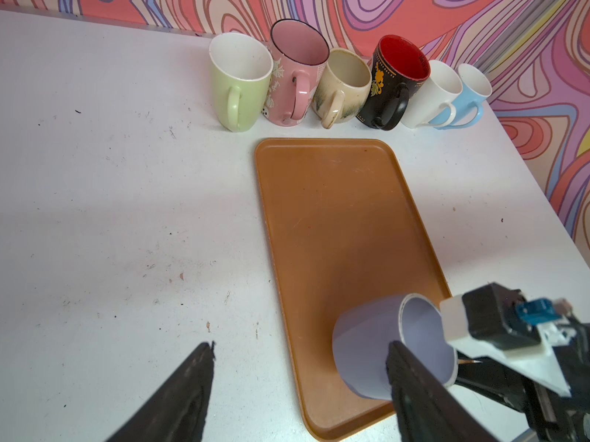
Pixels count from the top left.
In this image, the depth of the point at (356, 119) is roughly 489 millimeters.
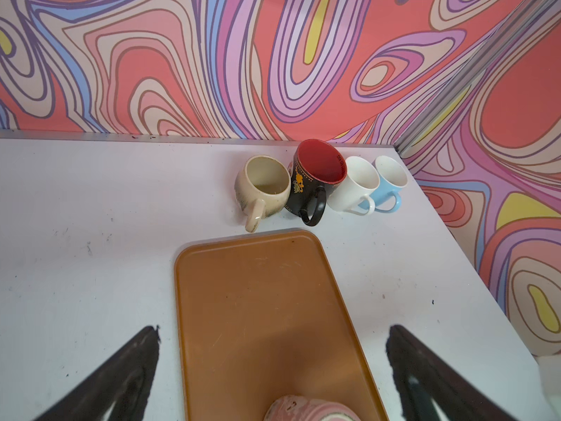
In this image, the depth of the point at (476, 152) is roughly 639 millimeters.
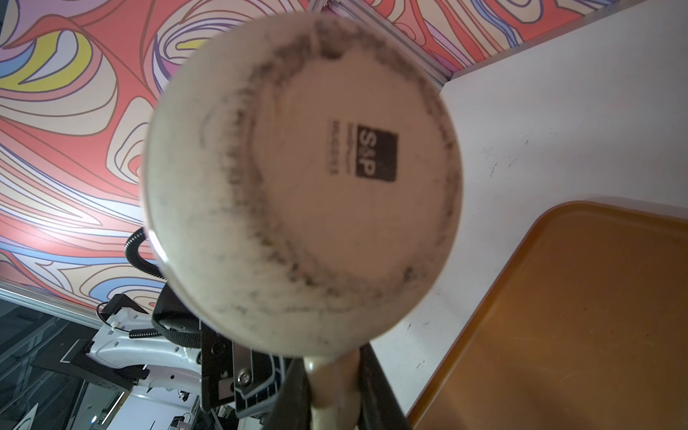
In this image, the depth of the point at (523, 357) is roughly 229 millimeters.
